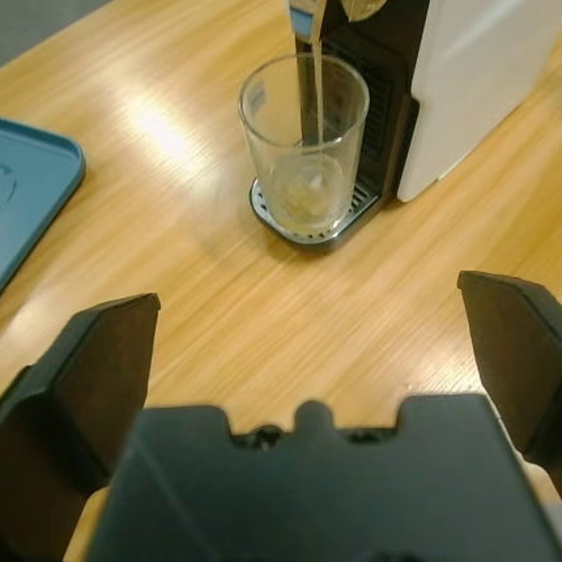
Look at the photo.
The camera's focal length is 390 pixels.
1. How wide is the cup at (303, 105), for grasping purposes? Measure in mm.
About 63 mm
